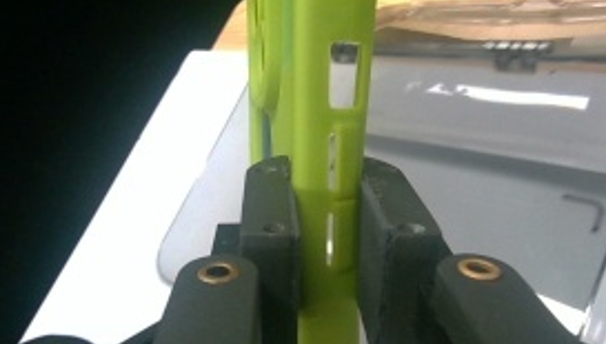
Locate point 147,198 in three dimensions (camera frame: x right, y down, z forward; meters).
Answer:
(-0.162, 0.028, 0.496)

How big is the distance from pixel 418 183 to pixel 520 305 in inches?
10.99

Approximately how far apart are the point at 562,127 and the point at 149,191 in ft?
1.240

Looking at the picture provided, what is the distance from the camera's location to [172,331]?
0.061m

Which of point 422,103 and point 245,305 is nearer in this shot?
point 245,305

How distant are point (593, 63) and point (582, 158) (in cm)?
8.0

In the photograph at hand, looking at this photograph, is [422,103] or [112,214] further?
[112,214]

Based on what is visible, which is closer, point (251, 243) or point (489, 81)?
point (251, 243)

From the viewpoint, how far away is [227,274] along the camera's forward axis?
0.076 meters

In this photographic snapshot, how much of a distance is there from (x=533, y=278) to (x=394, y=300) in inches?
8.96

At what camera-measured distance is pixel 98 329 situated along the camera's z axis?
1.438ft

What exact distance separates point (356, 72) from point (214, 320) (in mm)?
54

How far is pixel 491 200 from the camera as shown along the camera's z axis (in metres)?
0.308

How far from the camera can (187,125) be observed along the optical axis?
20.53 inches

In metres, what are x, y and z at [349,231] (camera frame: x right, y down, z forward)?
(0.009, 0.012, 0.098)

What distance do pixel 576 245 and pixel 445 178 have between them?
9.1 centimetres

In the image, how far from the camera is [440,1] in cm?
42.7

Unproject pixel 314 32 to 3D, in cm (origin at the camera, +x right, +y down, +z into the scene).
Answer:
(0.2, -2.6, 9.1)

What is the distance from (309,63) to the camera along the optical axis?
9.2 cm

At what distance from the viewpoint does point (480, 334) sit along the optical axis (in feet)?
0.201

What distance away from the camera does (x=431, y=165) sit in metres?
0.343

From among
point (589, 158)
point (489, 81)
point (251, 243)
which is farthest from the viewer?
point (489, 81)

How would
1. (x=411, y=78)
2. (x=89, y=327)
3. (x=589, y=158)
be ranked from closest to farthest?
1. (x=589, y=158)
2. (x=411, y=78)
3. (x=89, y=327)
